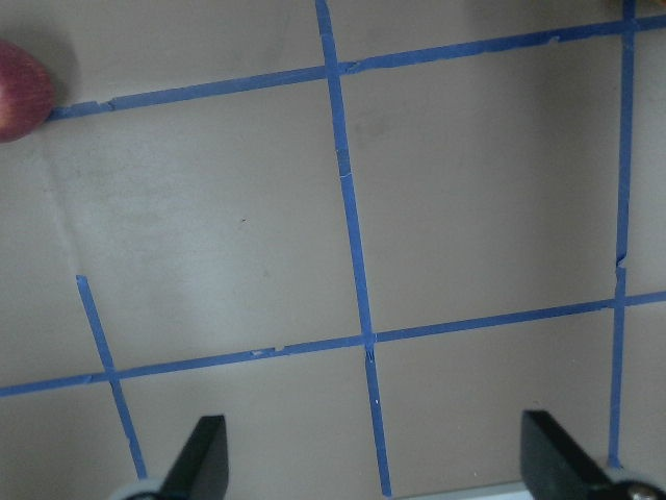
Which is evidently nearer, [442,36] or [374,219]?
[442,36]

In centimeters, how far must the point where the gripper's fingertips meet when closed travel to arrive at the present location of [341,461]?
37.2

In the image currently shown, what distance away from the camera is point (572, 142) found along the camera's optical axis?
1.324 feet

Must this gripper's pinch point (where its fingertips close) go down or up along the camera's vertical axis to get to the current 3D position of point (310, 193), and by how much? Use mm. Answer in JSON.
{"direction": "up", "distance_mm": 106}

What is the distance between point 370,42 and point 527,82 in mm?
130

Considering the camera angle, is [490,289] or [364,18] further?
[490,289]

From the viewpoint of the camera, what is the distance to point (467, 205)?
41.8 centimetres

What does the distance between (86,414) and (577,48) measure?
546mm

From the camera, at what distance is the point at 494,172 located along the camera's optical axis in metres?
0.409

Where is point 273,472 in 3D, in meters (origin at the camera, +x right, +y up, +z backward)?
(-0.064, -0.229, -0.498)

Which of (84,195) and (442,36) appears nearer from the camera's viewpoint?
(442,36)

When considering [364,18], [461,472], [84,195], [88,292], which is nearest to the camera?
[364,18]

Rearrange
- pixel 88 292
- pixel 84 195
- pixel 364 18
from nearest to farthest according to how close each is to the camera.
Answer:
1. pixel 364 18
2. pixel 84 195
3. pixel 88 292

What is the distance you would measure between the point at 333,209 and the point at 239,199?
0.080 metres

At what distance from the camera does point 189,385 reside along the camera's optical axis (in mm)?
465

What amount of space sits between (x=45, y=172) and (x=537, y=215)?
41.9 centimetres

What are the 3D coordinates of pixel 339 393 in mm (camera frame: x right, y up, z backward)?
(4, -139, -471)

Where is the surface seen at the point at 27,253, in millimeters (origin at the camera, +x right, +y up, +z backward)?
(-269, -3, -421)

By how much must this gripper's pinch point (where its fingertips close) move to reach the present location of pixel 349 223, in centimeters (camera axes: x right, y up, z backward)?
(0.0, 8.1, -25.9)

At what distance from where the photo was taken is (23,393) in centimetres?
46.3

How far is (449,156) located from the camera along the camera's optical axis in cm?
40.4

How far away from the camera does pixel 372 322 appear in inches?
17.69

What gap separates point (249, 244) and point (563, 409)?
35.1 cm

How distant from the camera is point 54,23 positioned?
368 mm

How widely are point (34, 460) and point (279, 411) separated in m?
0.256

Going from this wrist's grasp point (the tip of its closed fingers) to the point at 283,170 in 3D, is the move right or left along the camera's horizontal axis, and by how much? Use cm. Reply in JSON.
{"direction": "left", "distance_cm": 5.5}

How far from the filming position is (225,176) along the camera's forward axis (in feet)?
1.327
